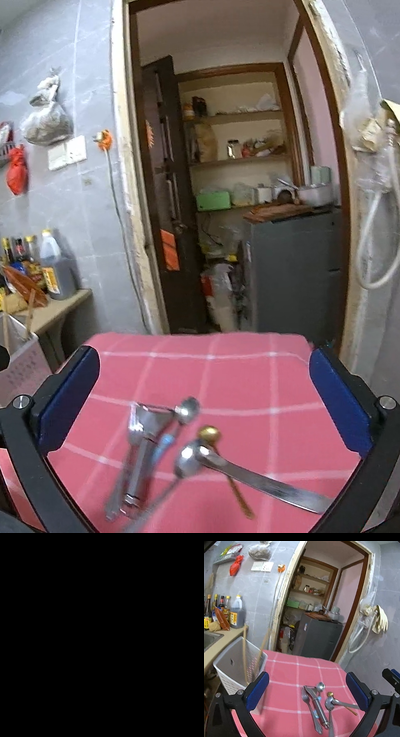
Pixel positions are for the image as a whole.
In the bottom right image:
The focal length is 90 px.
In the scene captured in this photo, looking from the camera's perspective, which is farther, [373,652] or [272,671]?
[373,652]

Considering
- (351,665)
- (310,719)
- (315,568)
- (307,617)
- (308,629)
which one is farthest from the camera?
(315,568)

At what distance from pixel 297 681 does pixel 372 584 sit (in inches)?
41.70

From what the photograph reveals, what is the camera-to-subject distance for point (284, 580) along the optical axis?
0.589 meters

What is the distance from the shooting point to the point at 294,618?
196.9 centimetres

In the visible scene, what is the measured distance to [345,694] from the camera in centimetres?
29.1

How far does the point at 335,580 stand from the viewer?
1604mm

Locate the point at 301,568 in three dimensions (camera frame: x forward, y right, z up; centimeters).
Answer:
(153.2, -3.5, 149.7)

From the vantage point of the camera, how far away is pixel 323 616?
1.243 m

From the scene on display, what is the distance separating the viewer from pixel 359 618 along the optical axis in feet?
2.392

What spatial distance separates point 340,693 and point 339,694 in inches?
0.40

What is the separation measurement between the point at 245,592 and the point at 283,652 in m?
1.375

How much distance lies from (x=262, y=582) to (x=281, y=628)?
112.0 centimetres

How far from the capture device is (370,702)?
4.8cm

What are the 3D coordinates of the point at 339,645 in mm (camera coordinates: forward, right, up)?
(954, 415, -70)

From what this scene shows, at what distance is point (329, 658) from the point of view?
138.0 centimetres

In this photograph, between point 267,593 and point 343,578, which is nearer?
point 267,593
